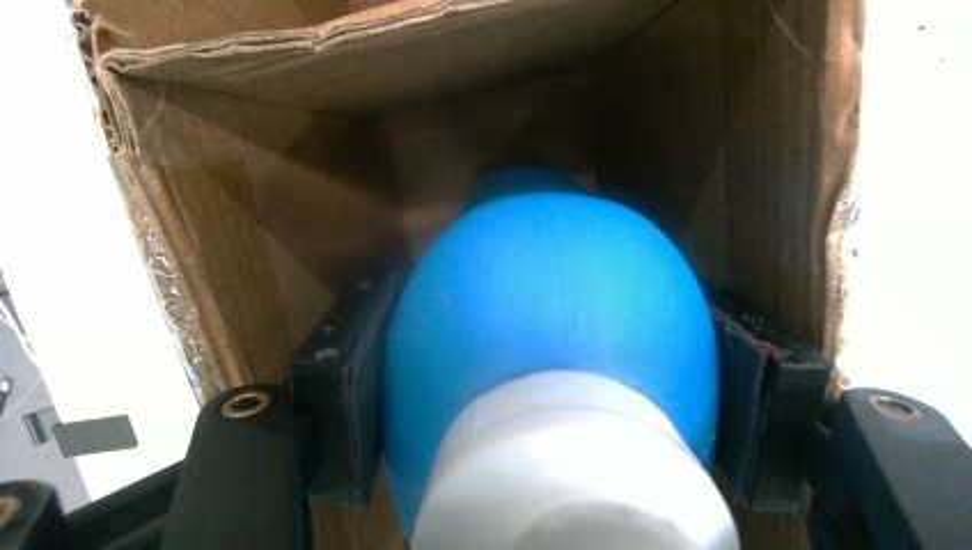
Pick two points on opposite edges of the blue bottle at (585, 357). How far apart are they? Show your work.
Actual size: about 5.0 cm
Endpoints: (388, 359), (715, 356)
Size in pixels = sqrt((715 - 388)^2 + (359 - 356)^2) = 327 px
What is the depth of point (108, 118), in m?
0.066
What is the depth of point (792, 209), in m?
0.079
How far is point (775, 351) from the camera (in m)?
0.068
